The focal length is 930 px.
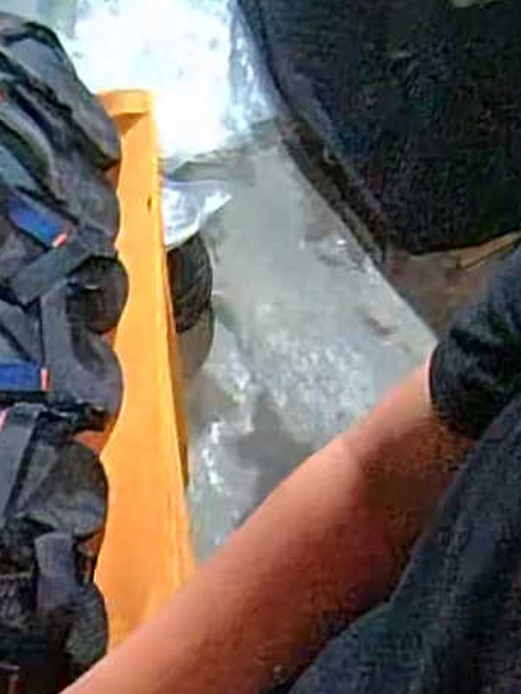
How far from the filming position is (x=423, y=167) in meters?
1.725

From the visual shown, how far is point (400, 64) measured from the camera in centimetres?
157.6

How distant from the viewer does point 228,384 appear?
1.721 metres

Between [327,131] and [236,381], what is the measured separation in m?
0.595

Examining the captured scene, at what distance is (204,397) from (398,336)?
1.288 feet

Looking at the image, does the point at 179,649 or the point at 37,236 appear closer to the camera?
the point at 179,649

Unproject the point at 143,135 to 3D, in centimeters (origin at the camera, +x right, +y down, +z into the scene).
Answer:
(-12.9, -23.3, 101.3)

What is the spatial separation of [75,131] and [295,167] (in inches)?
42.75

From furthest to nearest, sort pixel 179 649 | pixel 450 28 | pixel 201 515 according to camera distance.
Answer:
1. pixel 201 515
2. pixel 450 28
3. pixel 179 649

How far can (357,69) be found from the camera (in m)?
1.699

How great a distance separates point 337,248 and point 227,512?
59.9 cm

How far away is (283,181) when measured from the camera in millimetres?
1979

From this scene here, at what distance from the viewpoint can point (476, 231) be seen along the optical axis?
1807mm

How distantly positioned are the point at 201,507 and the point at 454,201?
735 mm

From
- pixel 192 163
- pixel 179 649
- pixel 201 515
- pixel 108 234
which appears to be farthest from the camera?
pixel 192 163

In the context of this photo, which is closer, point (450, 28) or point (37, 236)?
point (37, 236)

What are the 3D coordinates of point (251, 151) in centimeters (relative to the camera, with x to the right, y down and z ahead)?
(-2.0, -42.4, 199.0)

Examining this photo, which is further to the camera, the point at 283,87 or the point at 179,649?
the point at 283,87

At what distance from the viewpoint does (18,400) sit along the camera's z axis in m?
0.767

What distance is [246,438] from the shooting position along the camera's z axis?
5.468 feet

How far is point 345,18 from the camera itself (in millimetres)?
1617

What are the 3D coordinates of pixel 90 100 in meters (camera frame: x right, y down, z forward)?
(-0.187, -0.270, 1.005)

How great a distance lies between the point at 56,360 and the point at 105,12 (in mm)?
1370
